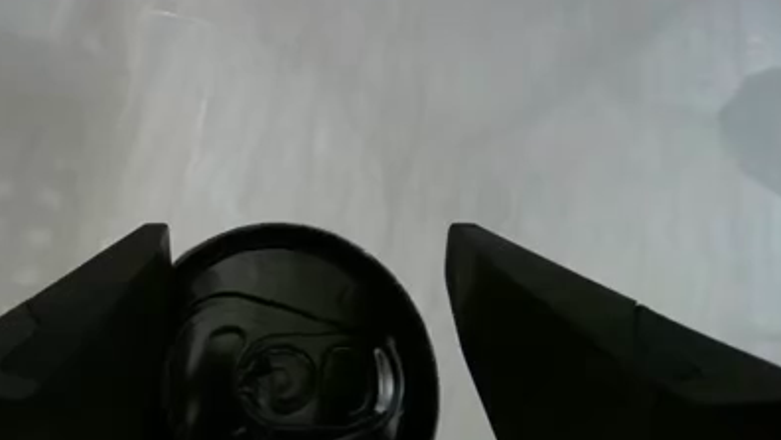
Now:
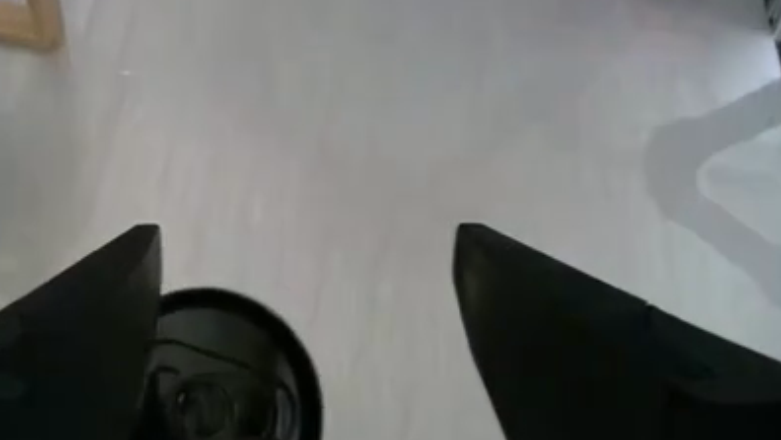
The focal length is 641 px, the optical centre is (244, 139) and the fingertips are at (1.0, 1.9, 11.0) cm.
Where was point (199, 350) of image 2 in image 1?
[268, 303]
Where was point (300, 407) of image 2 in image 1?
[403, 374]
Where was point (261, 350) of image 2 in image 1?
[353, 302]
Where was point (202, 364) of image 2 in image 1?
[273, 320]
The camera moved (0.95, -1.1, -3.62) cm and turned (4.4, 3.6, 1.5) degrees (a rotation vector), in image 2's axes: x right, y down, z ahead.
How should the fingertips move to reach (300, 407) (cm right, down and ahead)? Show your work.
In image 1: (403, 374)
Lens distortion: small
Corrected for the turn = (403, 374) rotated by (-4.4, -3.6, -1.5) degrees = (372, 424)
Disparity in x = 372 - 300 = 72 px
Pixels from centre = 372 - 244 = 128 px
Depth = (focal length · move right - pixels from centre · move ahead) / disparity = (641 · 0.95 - 128 · (-3.62)) / 72 = (608.95 - (-463.36)) / 72 = 1072.31 / 72 = 14.9 cm
Right of the camera = (x - centre x) · depth / focal length = (300 - 244) · 14.9 / 641 = 1.3 cm
Down from the camera = (y - centre y) · depth / focal length = (407 - 139) · 14.9 / 641 = 6.2 cm
Offset = (right, down, depth) - fingertips = (1.3, 6.2, 14.9) - (1.0, 1.9, 11.0) = (0.3, 4.3, 3.9) cm
Is that point where the fingertips would close? no
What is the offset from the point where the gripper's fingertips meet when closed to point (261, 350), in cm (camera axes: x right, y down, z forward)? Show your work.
In image 1: (353, 302)
Lens distortion: small
Corrected for the turn = (353, 302) rotated by (-4.4, -3.6, -1.5) degrees = (319, 351)
Disparity in x = 319 - 261 = 58 px
Pixels from centre = 319 - 244 = 75 px
Depth = (focal length · move right - pixels from centre · move ahead) / disparity = (641 · 0.95 - 75 · (-3.62)) / 58 = (608.95 - (-271.5)) / 58 = 880.45 / 58 = 15.2 cm
Right of the camera = (x - centre x) · depth / focal length = (261 - 244) · 15.2 / 641 = 0.4 cm
Down from the camera = (y - centre y) · depth / focal length = (350 - 139) · 15.2 / 641 = 5.0 cm
Offset = (right, down, depth) - fingertips = (0.4, 5.0, 15.2) - (1.0, 1.9, 11.0) = (-0.6, 3.1, 4.2) cm
Is that point where the fingertips would close? no
